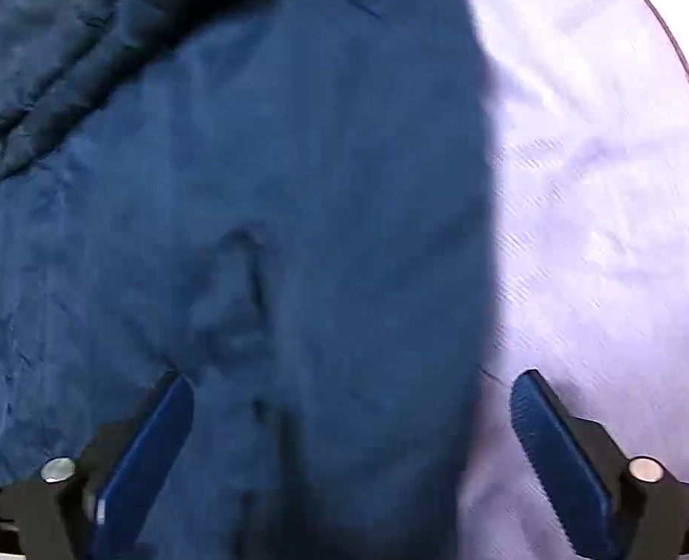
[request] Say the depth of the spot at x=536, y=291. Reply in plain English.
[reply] The distance between the lens and the spot at x=536, y=291 is 15.3cm.
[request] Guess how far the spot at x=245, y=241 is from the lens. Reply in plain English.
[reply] In this image, the depth of the spot at x=245, y=241 is roughly 19.7cm.
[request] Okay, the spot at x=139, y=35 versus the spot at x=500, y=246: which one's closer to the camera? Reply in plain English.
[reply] For the spot at x=139, y=35 versus the spot at x=500, y=246, closer to the camera is the spot at x=500, y=246.
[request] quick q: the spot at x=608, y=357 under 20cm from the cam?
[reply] yes
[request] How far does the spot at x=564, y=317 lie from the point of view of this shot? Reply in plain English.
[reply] In camera coordinates, the spot at x=564, y=317 has a depth of 14.9cm.
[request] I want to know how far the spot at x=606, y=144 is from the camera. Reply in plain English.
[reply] The spot at x=606, y=144 is at a depth of 13.9cm.
